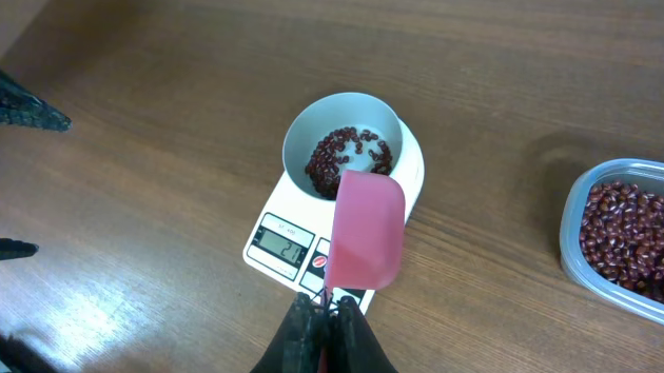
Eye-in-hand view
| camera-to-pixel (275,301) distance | 0.376 m |
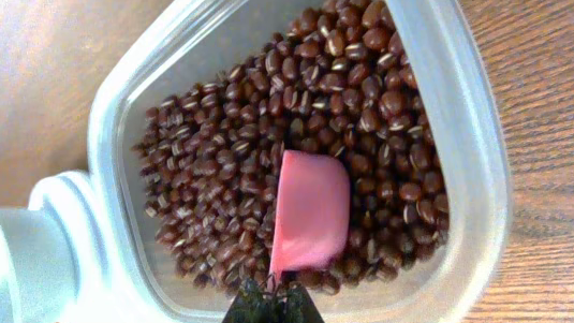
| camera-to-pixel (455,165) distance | 0.068 m |
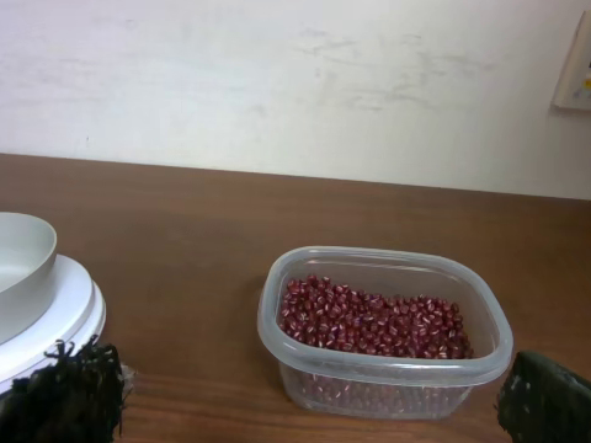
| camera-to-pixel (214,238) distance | 0.462 m |
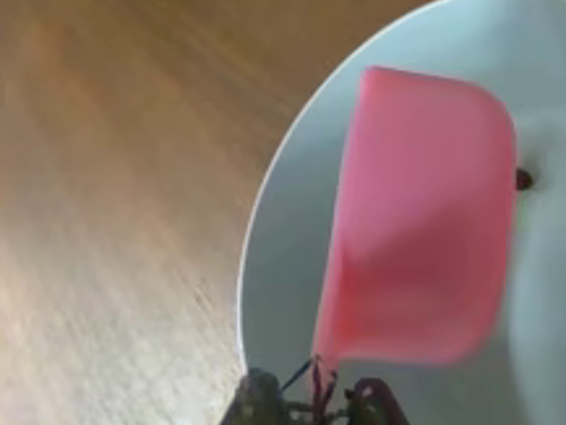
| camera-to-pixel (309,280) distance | 0.231 m |
